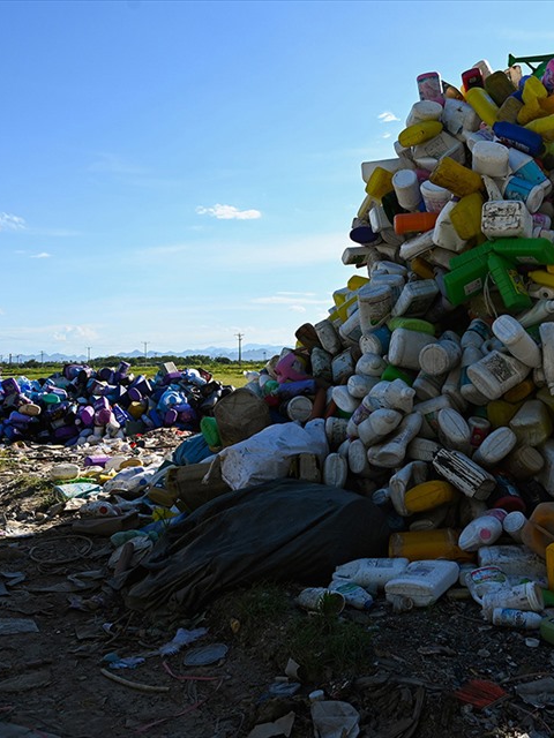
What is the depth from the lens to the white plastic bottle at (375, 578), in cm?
386.9
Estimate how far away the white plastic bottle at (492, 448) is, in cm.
444.9
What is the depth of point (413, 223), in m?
5.68
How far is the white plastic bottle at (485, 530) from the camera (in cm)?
402.0
